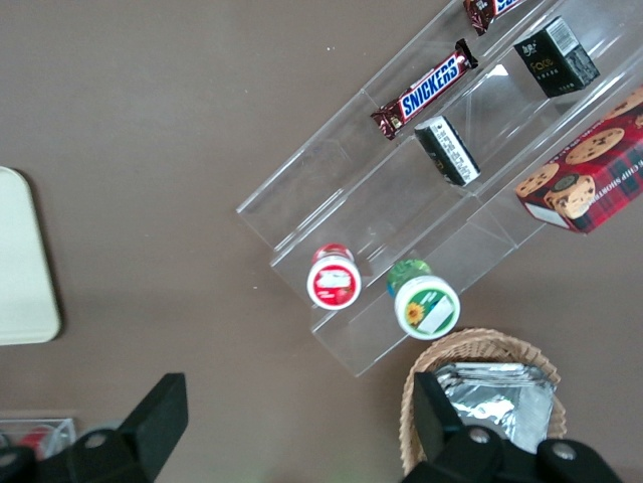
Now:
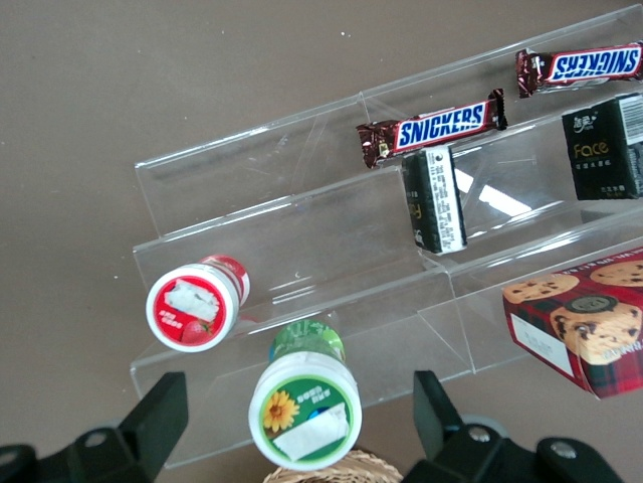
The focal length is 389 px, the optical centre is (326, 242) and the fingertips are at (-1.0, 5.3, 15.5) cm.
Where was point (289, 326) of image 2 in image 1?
[392, 269]
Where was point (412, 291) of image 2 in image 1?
[457, 216]
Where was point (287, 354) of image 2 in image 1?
[403, 285]
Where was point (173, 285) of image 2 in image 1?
[319, 275]
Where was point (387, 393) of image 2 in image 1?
[468, 282]
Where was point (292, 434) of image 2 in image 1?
[425, 321]
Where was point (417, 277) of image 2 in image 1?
[457, 205]
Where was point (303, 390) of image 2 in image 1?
[421, 297]
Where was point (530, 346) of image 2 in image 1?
[543, 218]
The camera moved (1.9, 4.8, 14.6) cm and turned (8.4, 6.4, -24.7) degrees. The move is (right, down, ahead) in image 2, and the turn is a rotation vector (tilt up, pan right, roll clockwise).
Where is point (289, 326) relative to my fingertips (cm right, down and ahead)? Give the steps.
Same point in image 1: (392, 269)
Lens distortion: small
Corrected for the turn = (392, 269) rotated by (-8.4, -6.4, 24.7) degrees = (321, 341)
Disparity in x = 321 - 289 = 32 px
Pixels from centre = 321 - 326 = -5 px
Depth = (focal length * move right - pixels from centre * move ahead) / disparity = (389 * 1.9 - (-5) * 14.6) / 32 = (739.1 - (-73)) / 32 = 812.1 / 32 = 25.4 cm
Right of the camera = (x - centre x) * depth / focal length = (289 - 326) * 25.4 / 389 = -2.4 cm
Down from the camera = (y - centre y) * depth / focal length = (326 - 242) * 25.4 / 389 = 5.5 cm
From the fingertips = (right, down, depth) - fingertips = (-2.4, 5.5, 25.4) - (-1.0, 5.3, 15.5) = (-1.4, 0.2, 9.9) cm
Between the fingers? no
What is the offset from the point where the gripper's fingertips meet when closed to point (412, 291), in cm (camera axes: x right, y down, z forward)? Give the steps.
Same point in image 1: (457, 216)
Lens distortion: small, but the shift is too small to rely on once the turn is undone
Depth by eye ~ 27.2 cm
Right of the camera = (x - centre x) * depth / focal length = (412 - 326) * 27.2 / 389 = 6.0 cm
Down from the camera = (y - centre y) * depth / focal length = (291 - 242) * 27.2 / 389 = 3.4 cm
From the fingertips = (right, down, depth) - fingertips = (6.0, 3.4, 27.2) - (-1.0, 5.3, 15.5) = (7.0, -1.9, 11.7) cm
Between the fingers? no
